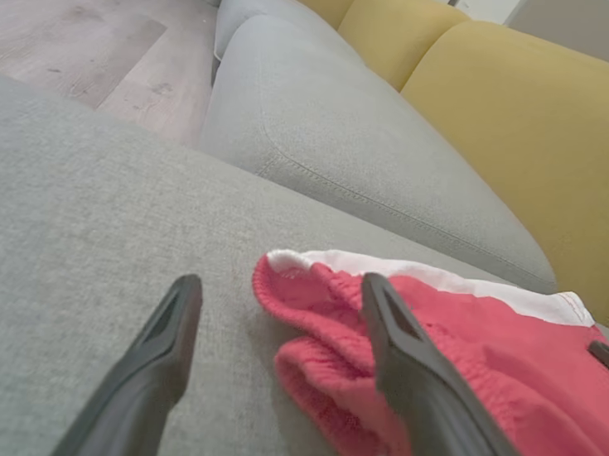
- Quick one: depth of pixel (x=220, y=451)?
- roughly 108 mm
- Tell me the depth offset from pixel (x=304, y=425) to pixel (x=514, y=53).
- roughly 957 mm
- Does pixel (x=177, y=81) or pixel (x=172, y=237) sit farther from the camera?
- pixel (x=177, y=81)
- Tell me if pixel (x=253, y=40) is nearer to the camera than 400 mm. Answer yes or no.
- no
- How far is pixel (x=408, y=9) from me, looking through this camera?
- roughly 1700 mm
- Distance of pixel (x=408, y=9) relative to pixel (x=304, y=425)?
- roughly 1878 mm
